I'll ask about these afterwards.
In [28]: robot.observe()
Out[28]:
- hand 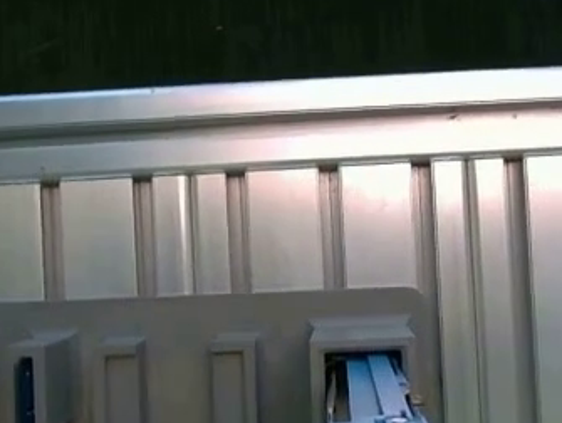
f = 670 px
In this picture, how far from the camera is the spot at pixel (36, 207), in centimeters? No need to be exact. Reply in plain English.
From the viewpoint of this photo, the spot at pixel (36, 207) is 29 cm away.
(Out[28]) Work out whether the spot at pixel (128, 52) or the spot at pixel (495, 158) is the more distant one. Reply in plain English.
Depth comparison of the spot at pixel (128, 52) and the spot at pixel (495, 158): the farther is the spot at pixel (128, 52).
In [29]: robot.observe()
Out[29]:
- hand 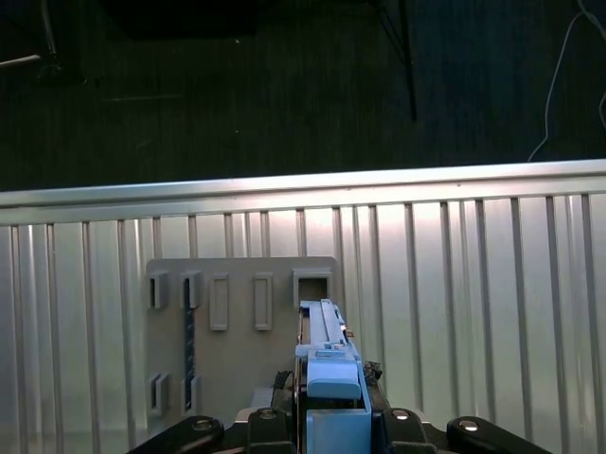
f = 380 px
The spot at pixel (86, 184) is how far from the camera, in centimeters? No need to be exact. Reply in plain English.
From where the picture was taken, the spot at pixel (86, 184) is about 123 cm away.
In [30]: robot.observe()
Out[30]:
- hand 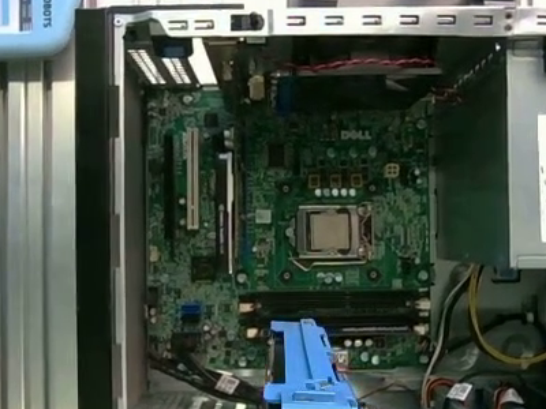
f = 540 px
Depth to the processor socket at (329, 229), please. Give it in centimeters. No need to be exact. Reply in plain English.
The z-distance from the camera to the processor socket at (329, 229) is 46 cm.
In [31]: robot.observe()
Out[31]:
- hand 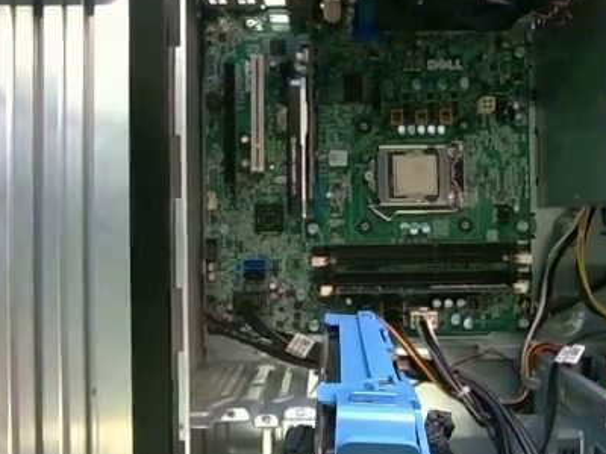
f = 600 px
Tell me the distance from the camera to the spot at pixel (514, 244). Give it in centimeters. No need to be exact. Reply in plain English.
The distance from the camera to the spot at pixel (514, 244) is 43 cm.
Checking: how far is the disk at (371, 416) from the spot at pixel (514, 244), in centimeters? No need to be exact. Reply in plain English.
Measured point to point, the disk at (371, 416) and the spot at pixel (514, 244) are 34 cm apart.
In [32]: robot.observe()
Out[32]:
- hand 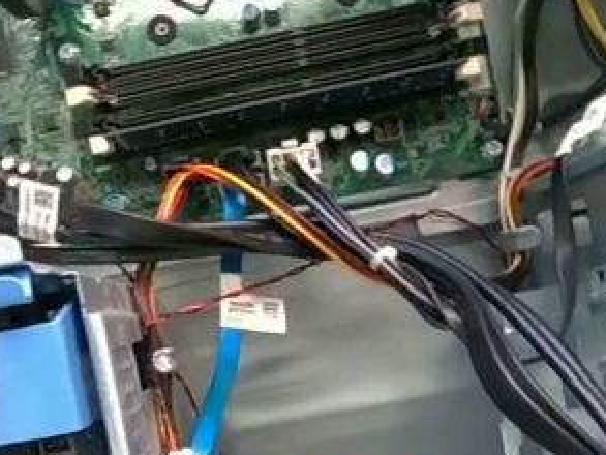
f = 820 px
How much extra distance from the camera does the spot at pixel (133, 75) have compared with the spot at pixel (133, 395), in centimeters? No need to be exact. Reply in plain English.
From the viewpoint, the spot at pixel (133, 75) is farther than the spot at pixel (133, 395) by approximately 10 cm.
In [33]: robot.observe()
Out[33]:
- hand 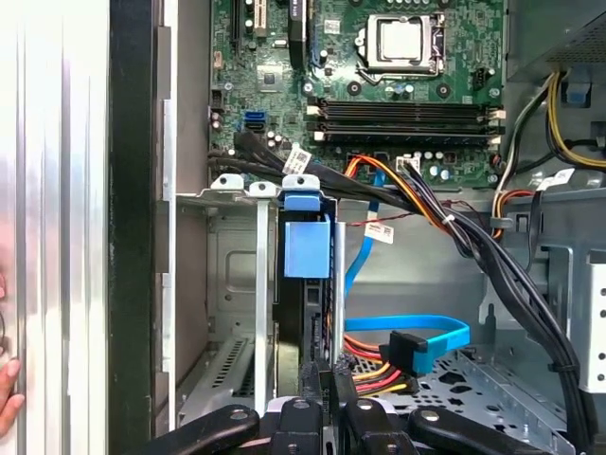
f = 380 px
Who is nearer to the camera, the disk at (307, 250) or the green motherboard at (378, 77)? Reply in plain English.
In this photo, of the disk at (307, 250) and the green motherboard at (378, 77), the one closer to the camera is the disk.
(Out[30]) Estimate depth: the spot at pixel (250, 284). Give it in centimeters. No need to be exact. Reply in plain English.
Relative to the camera, the spot at pixel (250, 284) sits at a depth of 46 cm.
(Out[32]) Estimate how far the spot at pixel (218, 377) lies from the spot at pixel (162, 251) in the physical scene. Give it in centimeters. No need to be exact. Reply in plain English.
The segment joining the spot at pixel (162, 251) and the spot at pixel (218, 377) has a length of 5 cm.
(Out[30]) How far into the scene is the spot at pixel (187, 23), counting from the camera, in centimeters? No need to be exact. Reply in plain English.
The spot at pixel (187, 23) lies at roughly 32 cm from the camera.
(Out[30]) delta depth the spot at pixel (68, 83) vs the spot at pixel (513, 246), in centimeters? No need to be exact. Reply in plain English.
The range offset of the spot at pixel (68, 83) beyond the spot at pixel (513, 246) is 17 cm.
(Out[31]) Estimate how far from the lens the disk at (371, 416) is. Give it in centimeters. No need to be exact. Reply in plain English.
Measured from the camera, the disk at (371, 416) is 13 cm away.
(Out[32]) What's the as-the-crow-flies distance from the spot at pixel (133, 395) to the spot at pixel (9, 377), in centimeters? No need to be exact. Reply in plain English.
distance from the spot at pixel (133, 395) to the spot at pixel (9, 377) is roughly 4 cm
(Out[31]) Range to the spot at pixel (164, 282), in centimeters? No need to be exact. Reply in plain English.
Relative to the camera, the spot at pixel (164, 282) sits at a depth of 30 cm.
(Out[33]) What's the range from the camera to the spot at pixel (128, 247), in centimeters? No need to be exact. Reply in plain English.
Along the camera's viewing axis, the spot at pixel (128, 247) is 16 cm out.
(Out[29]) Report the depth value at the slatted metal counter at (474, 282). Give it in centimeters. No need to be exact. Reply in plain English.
Seen from the camera, the slatted metal counter at (474, 282) lies at a depth of 41 cm.
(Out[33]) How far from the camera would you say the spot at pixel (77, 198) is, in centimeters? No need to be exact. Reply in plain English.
The scene depth at the spot at pixel (77, 198) is 33 cm.
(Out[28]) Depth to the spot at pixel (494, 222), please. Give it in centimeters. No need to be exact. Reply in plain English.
The camera's distance to the spot at pixel (494, 222) comes out to 28 cm.
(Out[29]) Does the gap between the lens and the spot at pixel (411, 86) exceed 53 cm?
Yes.
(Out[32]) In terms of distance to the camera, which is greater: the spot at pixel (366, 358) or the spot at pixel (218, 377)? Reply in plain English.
Of the pair the spot at pixel (366, 358) and the spot at pixel (218, 377), the one farther out is the spot at pixel (366, 358).
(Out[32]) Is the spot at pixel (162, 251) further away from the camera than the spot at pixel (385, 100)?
No.
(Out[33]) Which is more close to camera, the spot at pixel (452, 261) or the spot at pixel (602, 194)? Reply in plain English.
Looking at the spot at pixel (452, 261) and the spot at pixel (602, 194), the camera sits closer to the spot at pixel (602, 194).
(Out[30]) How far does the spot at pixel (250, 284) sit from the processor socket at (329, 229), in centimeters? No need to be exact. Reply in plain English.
The straight-line distance between the processor socket at (329, 229) and the spot at pixel (250, 284) is 8 cm.
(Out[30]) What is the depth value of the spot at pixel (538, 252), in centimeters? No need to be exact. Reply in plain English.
The spot at pixel (538, 252) has a depth from the camera of 33 cm.
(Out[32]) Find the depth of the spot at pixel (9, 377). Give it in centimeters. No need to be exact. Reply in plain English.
The depth of the spot at pixel (9, 377) is 18 cm.
